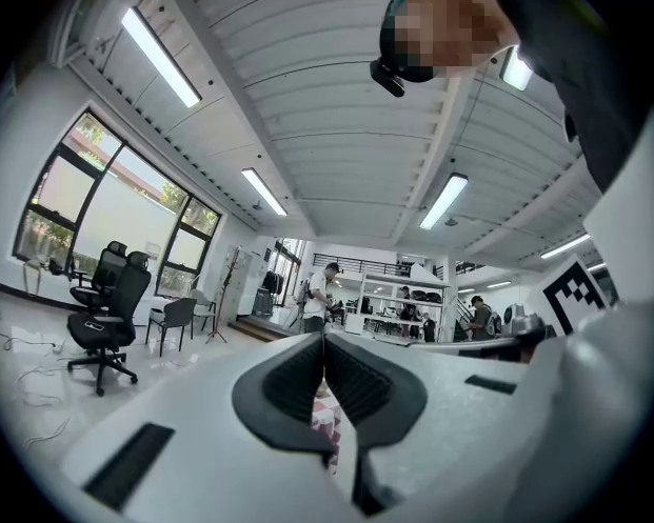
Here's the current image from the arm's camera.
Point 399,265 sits 4.97 m from the camera.
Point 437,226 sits 2.80 m from the camera.
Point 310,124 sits 1.41 m from the camera.
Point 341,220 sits 3.46 m from the camera.
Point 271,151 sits 1.71 m from the camera.
